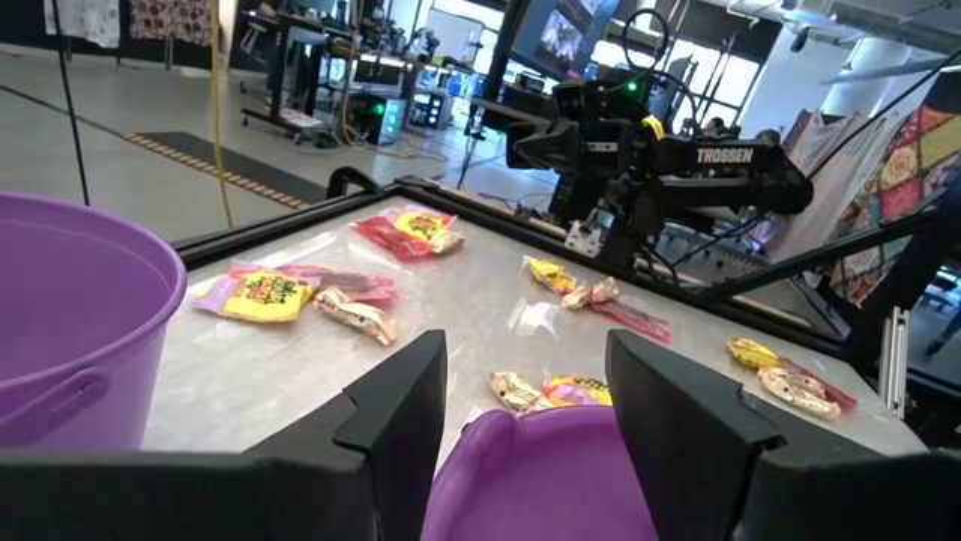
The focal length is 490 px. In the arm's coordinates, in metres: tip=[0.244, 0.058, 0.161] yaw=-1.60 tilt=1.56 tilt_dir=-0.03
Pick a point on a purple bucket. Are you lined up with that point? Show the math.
Purple bucket: pixel (92, 272)
Spot straight below the gripper: (480, 494)
Gap right in the picture ≈ -0.180 m
Gap up in the picture ≈ 0.115 m
Picture right, in the arm's axes = (cos(yaw), sin(yaw)) = (cos(-1.60), sin(-1.60)) = (-0.029, -1.000)
Picture up, in the arm's axes = (-sin(yaw), cos(yaw)) = (1.000, -0.029)
Move = gap right × picture right + gap up × picture up = -0.180 × (-0.029, -1.000) + 0.115 × (1.000, -0.029) = (0.120, 0.177) m
Goal = tip + move = (0.244, 0.058) + (0.120, 0.177) = (0.364, 0.235) m
Distance to move = √(0.120² + 0.177²) = 0.214 m
Lined up (within 0.02 m)? 0.214 ≥ 0.02, so no
